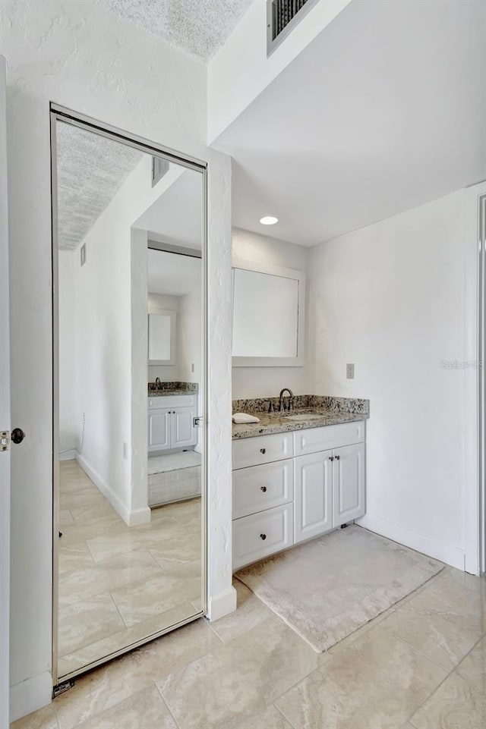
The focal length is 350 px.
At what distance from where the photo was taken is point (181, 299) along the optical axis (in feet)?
5.48

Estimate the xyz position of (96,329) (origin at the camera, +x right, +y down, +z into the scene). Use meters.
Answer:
(-0.61, -0.15, 1.46)

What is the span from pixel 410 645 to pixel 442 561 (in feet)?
2.72

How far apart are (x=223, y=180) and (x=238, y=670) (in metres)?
2.19

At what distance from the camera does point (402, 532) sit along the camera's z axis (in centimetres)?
245

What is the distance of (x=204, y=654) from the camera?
4.90ft

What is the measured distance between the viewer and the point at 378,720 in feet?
4.03

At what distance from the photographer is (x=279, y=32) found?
1.25 meters

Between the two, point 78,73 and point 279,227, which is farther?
point 279,227

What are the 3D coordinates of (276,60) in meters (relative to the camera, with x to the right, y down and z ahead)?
(0.12, -1.10, 1.27)

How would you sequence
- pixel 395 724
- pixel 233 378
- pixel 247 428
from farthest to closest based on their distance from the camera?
pixel 233 378
pixel 247 428
pixel 395 724

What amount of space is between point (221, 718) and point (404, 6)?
237cm

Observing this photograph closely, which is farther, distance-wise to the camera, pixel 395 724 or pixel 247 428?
pixel 247 428

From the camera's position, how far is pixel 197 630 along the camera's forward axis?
1.63 m

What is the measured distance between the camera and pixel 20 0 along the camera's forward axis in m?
1.19

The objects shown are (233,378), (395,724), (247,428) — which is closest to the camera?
(395,724)

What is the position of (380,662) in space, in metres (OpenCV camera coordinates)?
(0.58, 1.25, 1.46)

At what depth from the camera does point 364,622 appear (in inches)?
66.6

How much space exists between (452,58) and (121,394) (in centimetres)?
178

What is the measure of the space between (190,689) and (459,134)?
2616 millimetres

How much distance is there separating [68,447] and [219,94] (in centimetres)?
167

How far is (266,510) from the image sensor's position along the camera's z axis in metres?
2.11

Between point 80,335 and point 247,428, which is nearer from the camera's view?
point 80,335
